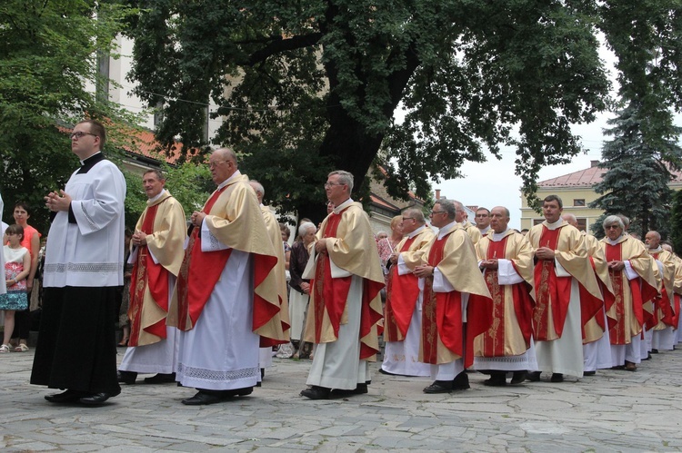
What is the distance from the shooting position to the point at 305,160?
19.9 metres

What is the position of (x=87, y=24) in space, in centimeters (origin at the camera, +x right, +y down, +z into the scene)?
(-422, -336, 1486)

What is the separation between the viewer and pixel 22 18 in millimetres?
14617

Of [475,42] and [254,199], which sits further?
[475,42]

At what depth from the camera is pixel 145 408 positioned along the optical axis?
269 inches

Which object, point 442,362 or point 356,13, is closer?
point 442,362

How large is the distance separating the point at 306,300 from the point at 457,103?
11033mm

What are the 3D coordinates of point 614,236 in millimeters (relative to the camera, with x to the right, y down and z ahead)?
(3946, 144, 12875)

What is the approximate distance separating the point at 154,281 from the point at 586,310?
5185 millimetres

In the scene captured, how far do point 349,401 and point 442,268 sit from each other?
5.91ft

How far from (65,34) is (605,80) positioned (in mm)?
10681

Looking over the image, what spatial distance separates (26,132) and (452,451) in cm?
1088

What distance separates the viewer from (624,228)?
509 inches

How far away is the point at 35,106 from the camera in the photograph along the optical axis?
47.2ft

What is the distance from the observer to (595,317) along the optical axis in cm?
1111

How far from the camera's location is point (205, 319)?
7.28 metres

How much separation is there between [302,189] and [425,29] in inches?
175

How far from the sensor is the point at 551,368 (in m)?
10.2

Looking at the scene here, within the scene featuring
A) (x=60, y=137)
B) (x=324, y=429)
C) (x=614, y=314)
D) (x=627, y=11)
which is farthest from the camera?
(x=627, y=11)

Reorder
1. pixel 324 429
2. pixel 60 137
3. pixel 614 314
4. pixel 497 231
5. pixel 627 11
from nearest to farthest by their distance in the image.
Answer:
pixel 324 429
pixel 497 231
pixel 614 314
pixel 60 137
pixel 627 11

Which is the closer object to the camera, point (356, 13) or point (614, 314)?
point (614, 314)

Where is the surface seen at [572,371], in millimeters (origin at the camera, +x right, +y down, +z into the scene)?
(2636, 1657, 10156)

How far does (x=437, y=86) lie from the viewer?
22281mm
